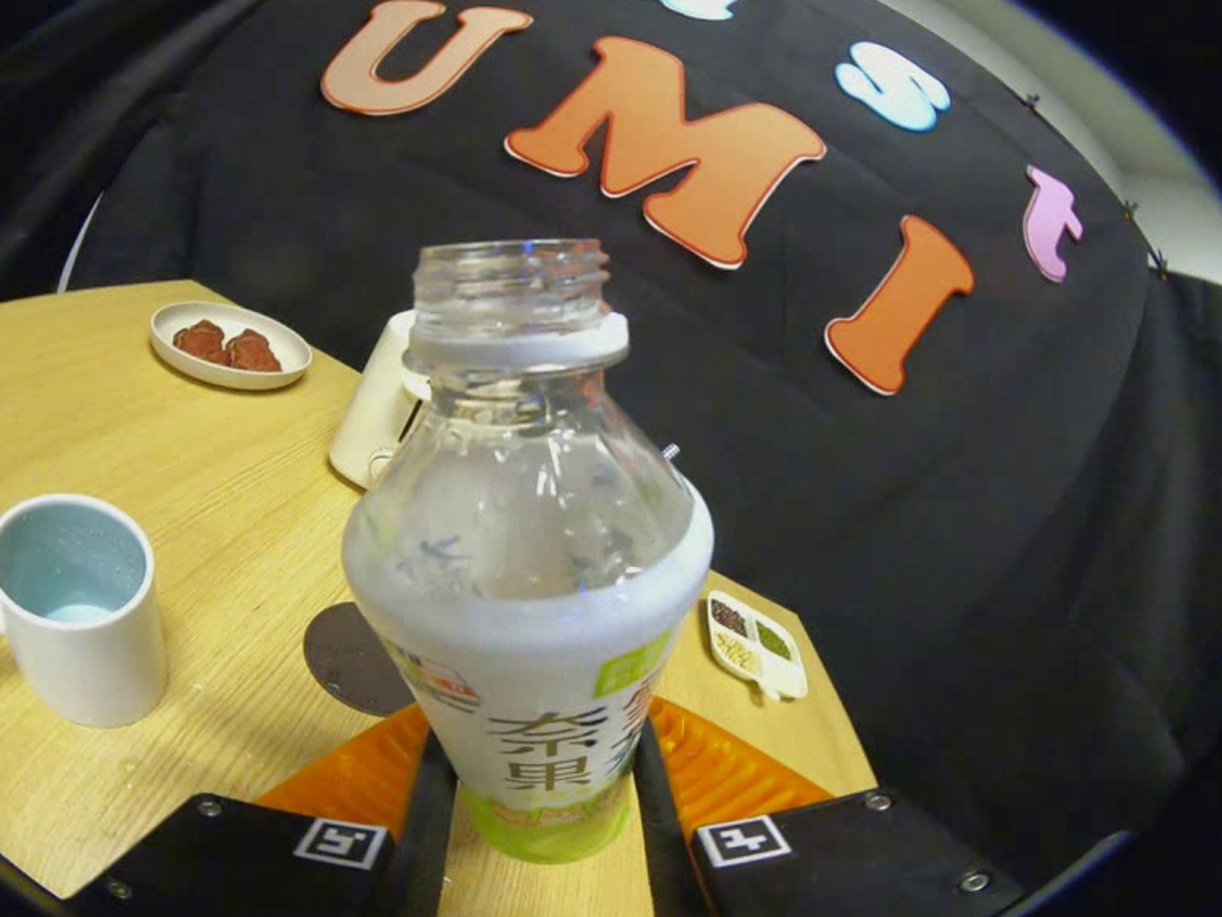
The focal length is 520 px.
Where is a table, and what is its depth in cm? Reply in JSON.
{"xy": [180, 497], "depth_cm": 31.7}
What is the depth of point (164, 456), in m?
0.34
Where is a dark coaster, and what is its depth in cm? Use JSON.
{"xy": [350, 663], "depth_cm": 28.4}
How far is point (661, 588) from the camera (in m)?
0.07
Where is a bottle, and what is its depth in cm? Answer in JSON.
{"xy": [532, 577], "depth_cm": 6.7}
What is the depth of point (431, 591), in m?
0.07
